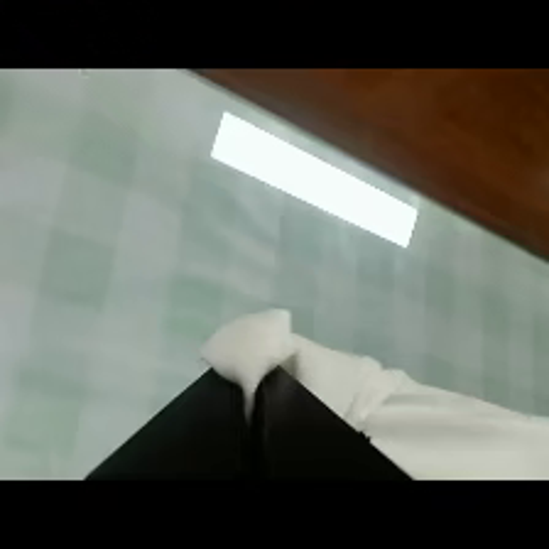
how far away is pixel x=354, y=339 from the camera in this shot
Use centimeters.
44.8 centimeters
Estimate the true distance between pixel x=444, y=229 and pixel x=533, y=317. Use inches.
5.6 inches
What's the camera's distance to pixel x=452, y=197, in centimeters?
55.4 centimeters
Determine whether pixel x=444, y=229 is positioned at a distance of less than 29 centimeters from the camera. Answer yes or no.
no
